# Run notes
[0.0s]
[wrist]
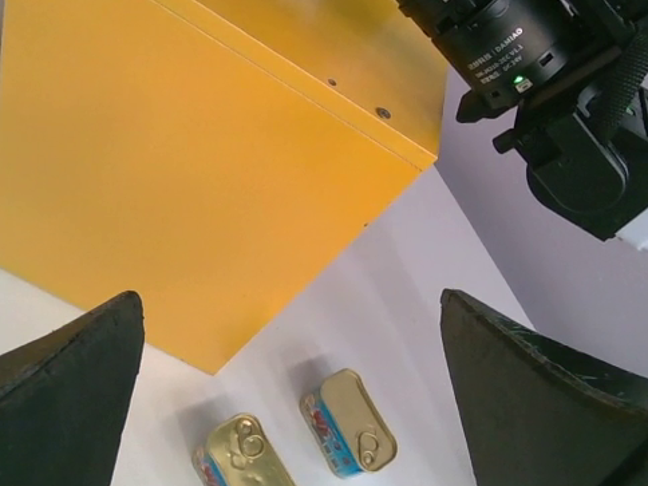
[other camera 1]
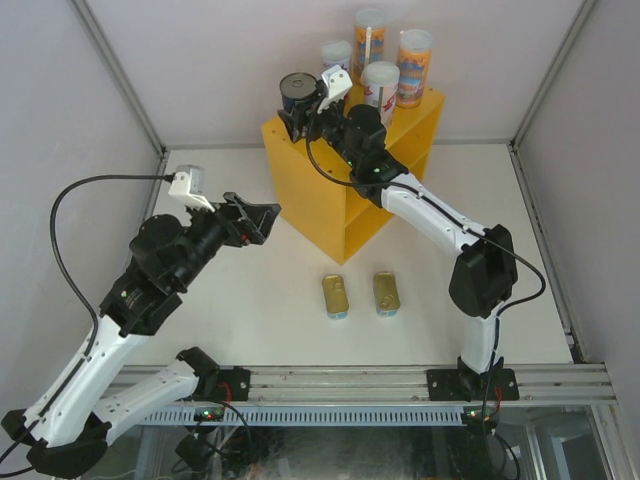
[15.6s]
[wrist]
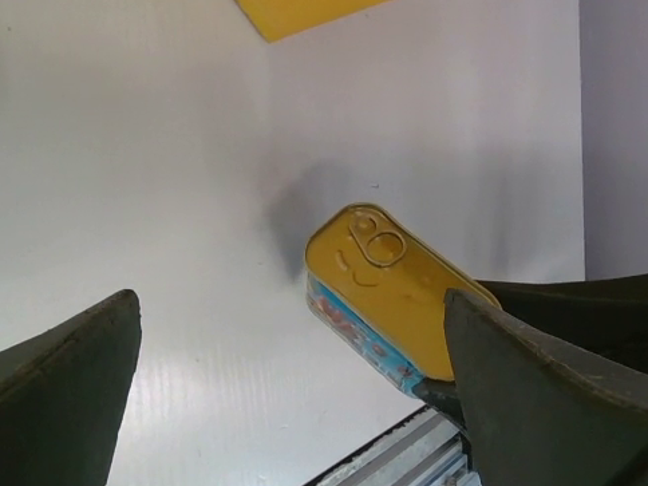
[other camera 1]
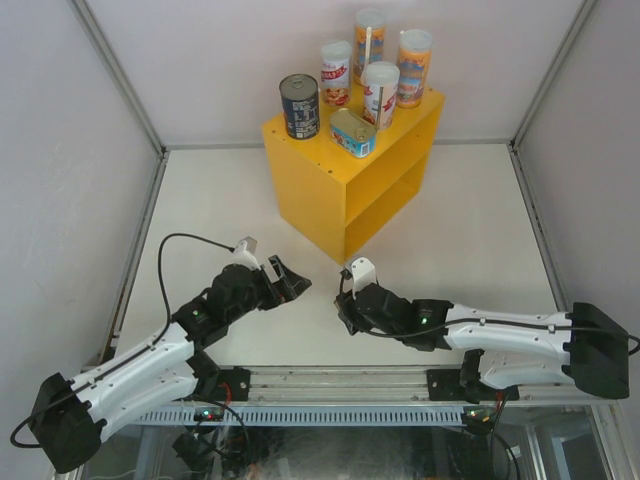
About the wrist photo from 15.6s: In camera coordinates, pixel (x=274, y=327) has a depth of 11.7 inches.
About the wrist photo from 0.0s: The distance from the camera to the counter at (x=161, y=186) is 13.5 inches.
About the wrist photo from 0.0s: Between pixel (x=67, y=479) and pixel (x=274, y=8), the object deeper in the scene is pixel (x=274, y=8).
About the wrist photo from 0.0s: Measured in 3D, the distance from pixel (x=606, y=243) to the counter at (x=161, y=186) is 27.8 inches.
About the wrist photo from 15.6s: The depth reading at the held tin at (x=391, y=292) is 9.5 inches.
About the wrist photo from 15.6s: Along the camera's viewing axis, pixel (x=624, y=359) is 9.6 inches out.
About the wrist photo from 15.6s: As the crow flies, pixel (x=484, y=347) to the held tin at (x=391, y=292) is 4.9 inches.
